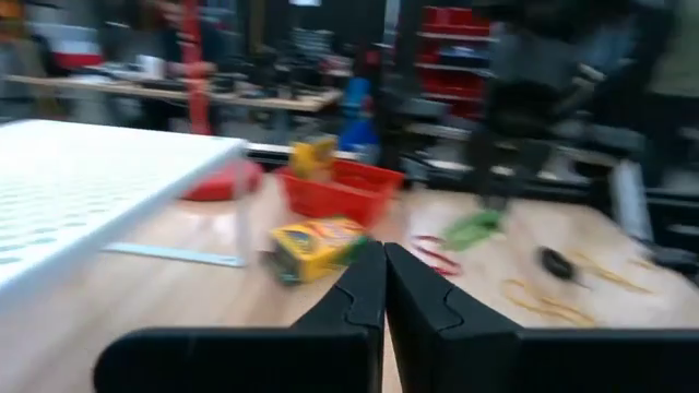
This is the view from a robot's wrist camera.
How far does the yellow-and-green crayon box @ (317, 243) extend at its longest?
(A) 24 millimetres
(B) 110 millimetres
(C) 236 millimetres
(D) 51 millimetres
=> (B) 110 millimetres
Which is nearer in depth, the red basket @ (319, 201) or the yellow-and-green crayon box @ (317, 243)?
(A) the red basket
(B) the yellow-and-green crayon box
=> (B) the yellow-and-green crayon box
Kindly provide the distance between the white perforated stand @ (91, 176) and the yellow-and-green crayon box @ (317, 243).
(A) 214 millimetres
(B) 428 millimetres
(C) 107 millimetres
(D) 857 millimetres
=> (A) 214 millimetres
